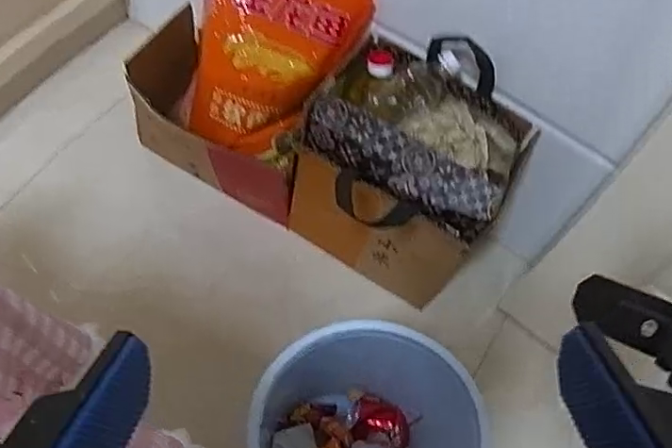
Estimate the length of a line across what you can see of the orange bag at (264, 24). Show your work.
Real size ≈ 24.6 cm
Endpoints: (199, 21), (368, 31)
Size in pixels = √((368 - 199)² + (31 - 21)²) = 169 px
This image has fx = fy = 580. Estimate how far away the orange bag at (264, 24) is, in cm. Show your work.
Depth = focal length × real size / size in pixels = 580 × 24.6 / 169 = 84.4 cm
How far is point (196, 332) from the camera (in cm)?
83.6
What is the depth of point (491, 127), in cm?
77.9
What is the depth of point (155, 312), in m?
0.841
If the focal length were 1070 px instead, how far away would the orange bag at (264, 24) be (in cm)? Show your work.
Depth = focal length × real size / size in pixels = 1070 × 24.6 / 169 = 155.8 cm
